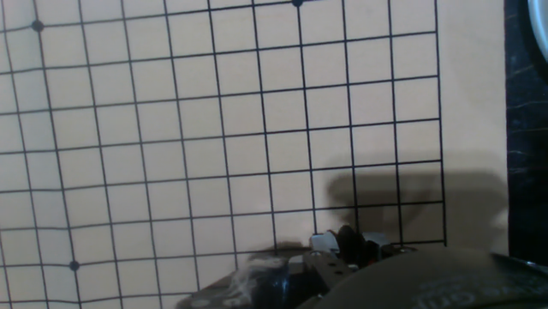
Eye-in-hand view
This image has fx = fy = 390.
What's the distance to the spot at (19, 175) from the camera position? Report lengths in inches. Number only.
9.0

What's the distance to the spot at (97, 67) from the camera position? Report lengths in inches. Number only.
8.6

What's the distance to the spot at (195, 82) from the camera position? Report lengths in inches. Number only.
8.5

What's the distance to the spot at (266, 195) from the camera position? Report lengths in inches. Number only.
8.7

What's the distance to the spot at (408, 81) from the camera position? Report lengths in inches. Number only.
8.2

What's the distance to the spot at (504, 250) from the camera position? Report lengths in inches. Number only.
8.6

